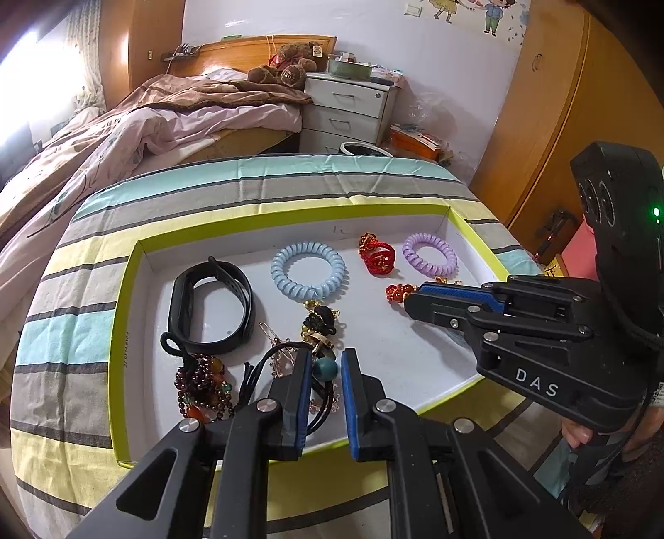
Query: Distance of the point at column 406, row 408 from the lens in inches? A rough figure will do. Leave out the unit.
Result: 3
Query: Distance of the point at column 434, row 310 from the lens in inches? A rough figure will do. Leave out the unit.
Result: 5
Query: Distance of the point at column 128, row 188 from the lens in inches? A rough figure will do. Leave out the unit.
Result: 9
Query: Distance of the point at column 185, row 234 from the lens in inches? A rough figure will do. Leave out the unit.
Result: 6
Query: Distance of the point at column 128, row 275 from the lens in inches? A rough figure will do. Leave out the unit.
Result: 5
Query: Distance of the point at column 473, row 321 from the lens in inches? A rough figure will do. Leave out the unit.
Result: 4
